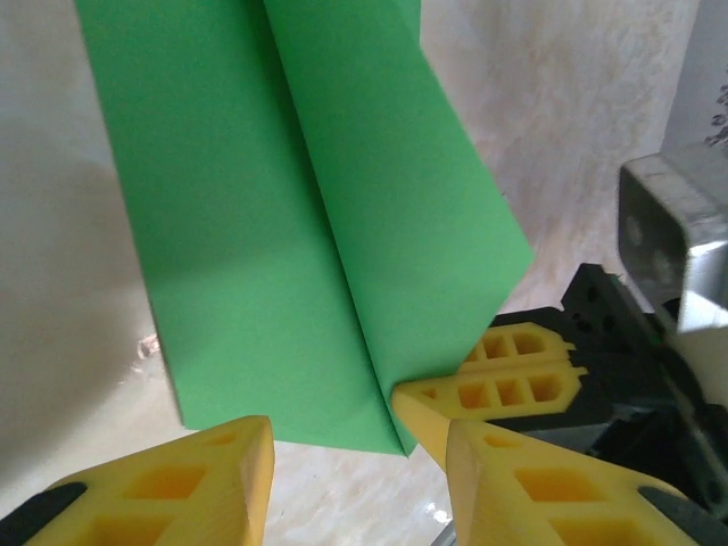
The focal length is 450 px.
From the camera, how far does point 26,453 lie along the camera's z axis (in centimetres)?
8.7

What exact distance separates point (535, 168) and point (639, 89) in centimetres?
22.2

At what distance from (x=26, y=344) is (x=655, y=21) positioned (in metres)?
0.471

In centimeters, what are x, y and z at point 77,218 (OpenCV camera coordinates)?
(-5.2, -1.1, 8.4)

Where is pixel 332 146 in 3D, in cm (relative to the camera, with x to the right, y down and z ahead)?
(-0.6, -3.0, 10.4)

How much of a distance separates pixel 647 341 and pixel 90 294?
169 millimetres

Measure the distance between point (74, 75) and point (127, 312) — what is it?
0.046m

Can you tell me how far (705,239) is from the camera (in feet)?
0.342

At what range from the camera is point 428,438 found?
15.6 cm

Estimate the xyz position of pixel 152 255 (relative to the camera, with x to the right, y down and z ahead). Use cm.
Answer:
(-4.4, -0.5, 9.6)

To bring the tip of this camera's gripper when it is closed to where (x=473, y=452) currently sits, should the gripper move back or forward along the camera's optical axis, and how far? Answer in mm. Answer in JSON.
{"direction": "back", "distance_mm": 17}

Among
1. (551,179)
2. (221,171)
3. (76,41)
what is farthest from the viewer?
(551,179)

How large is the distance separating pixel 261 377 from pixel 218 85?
3.08 inches

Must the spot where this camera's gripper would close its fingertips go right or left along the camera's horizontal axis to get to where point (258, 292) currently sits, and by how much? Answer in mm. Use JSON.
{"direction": "left", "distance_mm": 27}

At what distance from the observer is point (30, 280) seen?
3.15 inches

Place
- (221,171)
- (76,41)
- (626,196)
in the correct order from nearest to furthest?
(76,41), (221,171), (626,196)

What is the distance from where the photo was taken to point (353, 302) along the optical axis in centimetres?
15.2

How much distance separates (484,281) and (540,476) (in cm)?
5.6

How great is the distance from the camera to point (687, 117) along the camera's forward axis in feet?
1.842

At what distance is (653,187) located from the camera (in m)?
0.120

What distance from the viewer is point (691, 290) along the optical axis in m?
0.113

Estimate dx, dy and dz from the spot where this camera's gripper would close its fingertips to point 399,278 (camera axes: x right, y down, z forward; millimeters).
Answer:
(11, -34, 30)

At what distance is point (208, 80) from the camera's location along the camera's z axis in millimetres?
95

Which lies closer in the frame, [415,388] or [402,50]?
[402,50]

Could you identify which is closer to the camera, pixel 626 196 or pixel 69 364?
pixel 69 364

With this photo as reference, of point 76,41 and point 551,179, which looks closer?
point 76,41

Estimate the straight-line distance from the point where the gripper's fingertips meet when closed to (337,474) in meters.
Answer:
0.093
